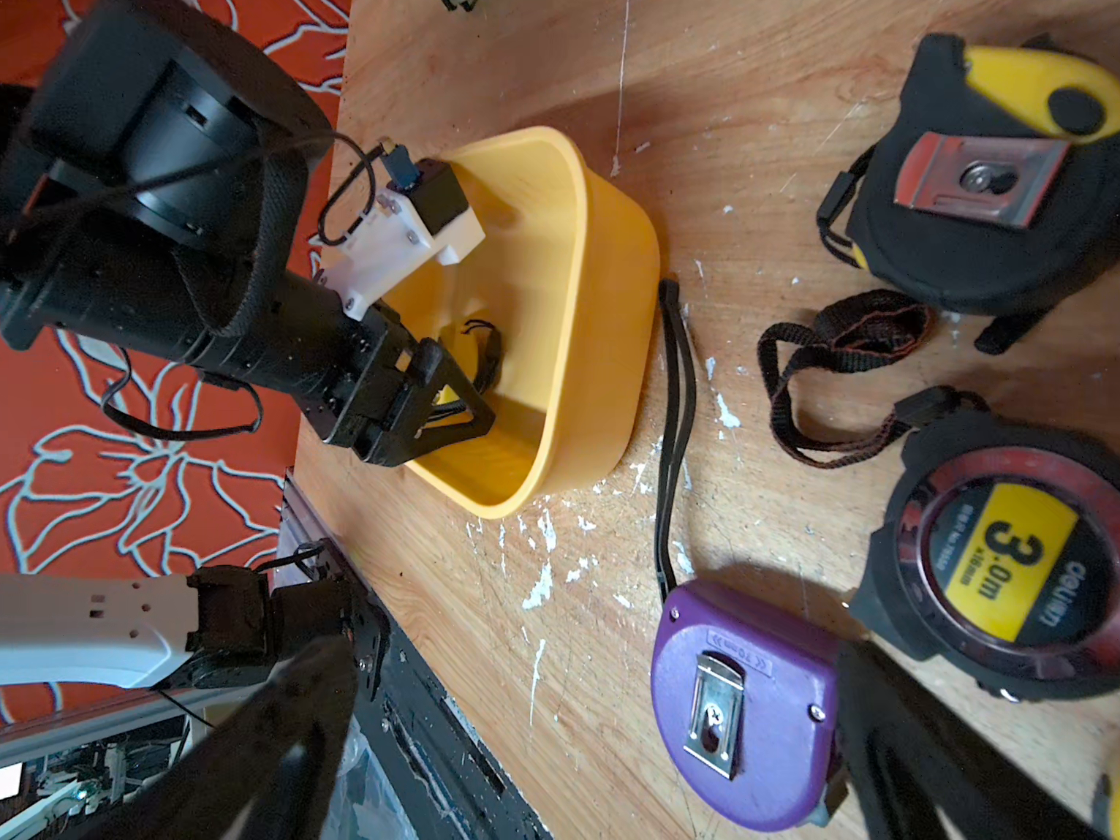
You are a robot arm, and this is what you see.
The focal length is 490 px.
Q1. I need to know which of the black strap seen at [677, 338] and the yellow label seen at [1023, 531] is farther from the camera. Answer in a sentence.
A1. Comparing the yellow label seen at [1023, 531] and the black strap seen at [677, 338], the more distant object is the black strap.

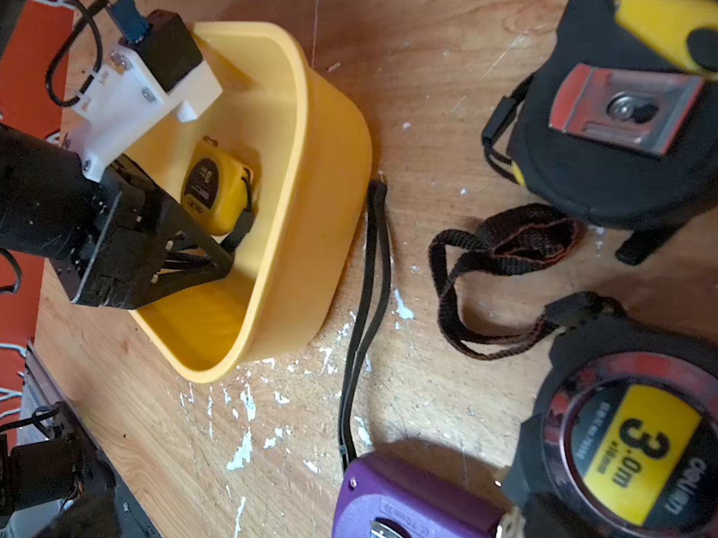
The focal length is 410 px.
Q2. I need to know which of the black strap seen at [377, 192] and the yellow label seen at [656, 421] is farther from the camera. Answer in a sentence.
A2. Comparing the yellow label seen at [656, 421] and the black strap seen at [377, 192], the more distant object is the black strap.

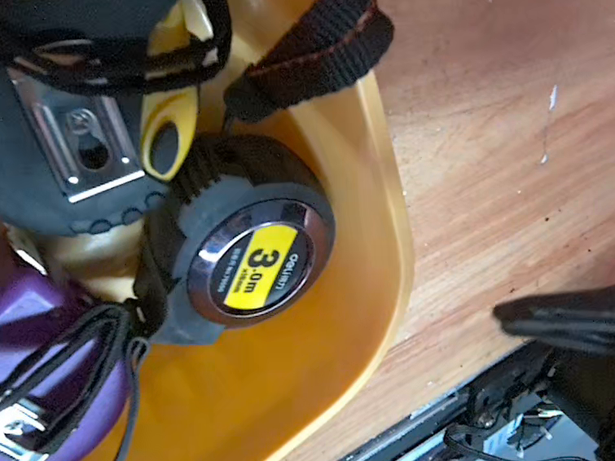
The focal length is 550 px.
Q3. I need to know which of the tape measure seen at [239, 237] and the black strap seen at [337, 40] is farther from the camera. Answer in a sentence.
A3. Comparing the black strap seen at [337, 40] and the tape measure seen at [239, 237], the more distant object is the tape measure.

